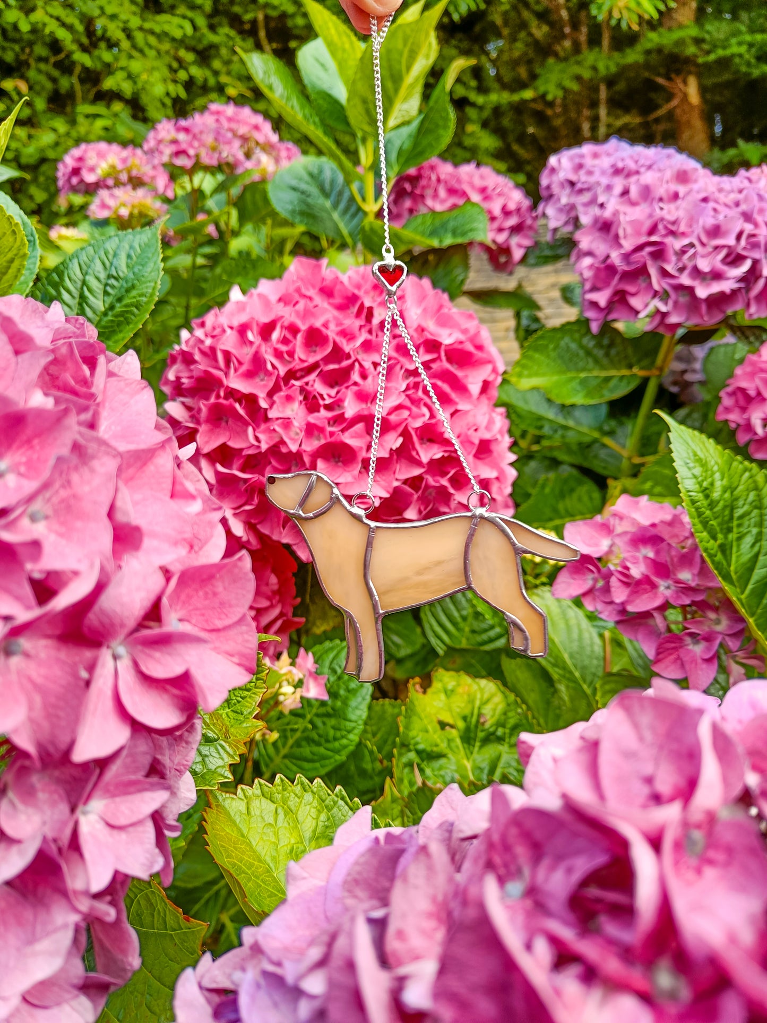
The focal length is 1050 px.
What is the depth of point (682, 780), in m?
0.202
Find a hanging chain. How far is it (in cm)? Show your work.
Pixel: (393, 309)
Endpoints: (372, 18), (474, 509)
Apparent size = sqrt((474 - 372)^2 + (509 - 18)^2) = 501 px
Physical size: about 18.9 cm
Depth = focal length * physical size / apparent size = 1050 * 18.9 / 501 = 39.6 cm
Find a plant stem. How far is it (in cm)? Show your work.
Pixel: (648, 401)
Endpoints: (623, 476), (671, 334)
Apparent size = sqrt((671 - 623)^2 + (476 - 334)^2) = 150 px
Physical size: about 9.6 cm
Depth = focal length * physical size / apparent size = 1050 * 9.6 / 150 = 67.2 cm
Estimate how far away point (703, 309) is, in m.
0.575
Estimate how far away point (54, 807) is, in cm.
22.7
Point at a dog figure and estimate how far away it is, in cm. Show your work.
Pixel: (413, 565)
Endpoints: (266, 494), (545, 617)
Apparent size = sqrt((545 - 266)^2 + (617 - 494)^2) = 305 px
Physical size: about 10.8 cm
Depth = focal length * physical size / apparent size = 1050 * 10.8 / 305 = 37.2 cm
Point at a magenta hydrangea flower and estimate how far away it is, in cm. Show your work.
Pixel: (327, 399)
Endpoints: (162, 384), (505, 414)
Apparent size = sqrt((505 - 162)^2 + (414 - 384)^2) = 344 px
Physical size: about 14.5 cm
Depth = focal length * physical size / apparent size = 1050 * 14.5 / 344 = 44.3 cm
